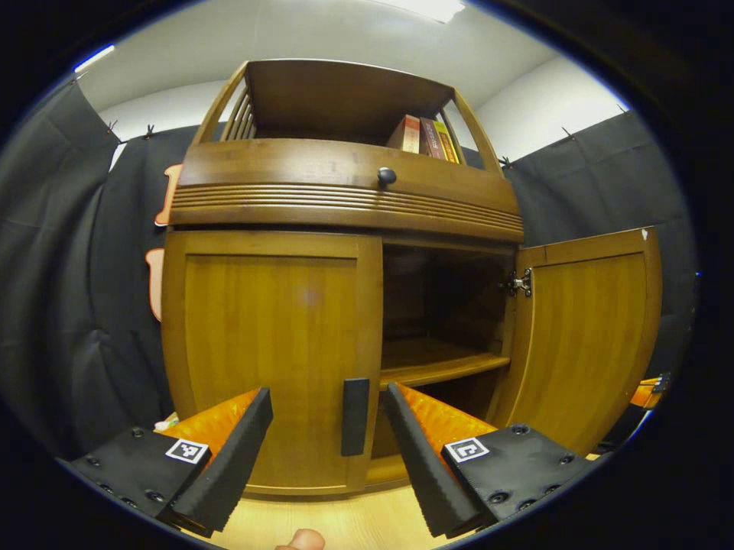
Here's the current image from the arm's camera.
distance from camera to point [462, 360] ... 39.1cm
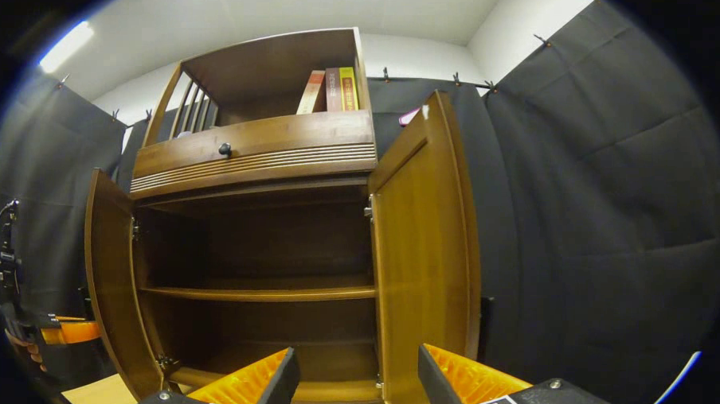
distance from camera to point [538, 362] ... 60.8cm
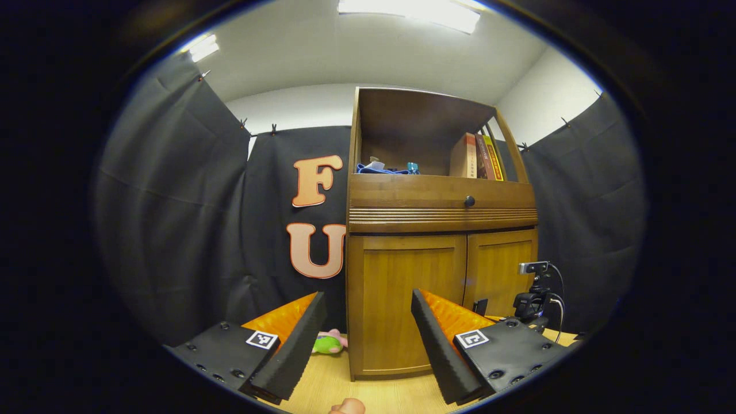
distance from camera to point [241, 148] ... 85.8cm
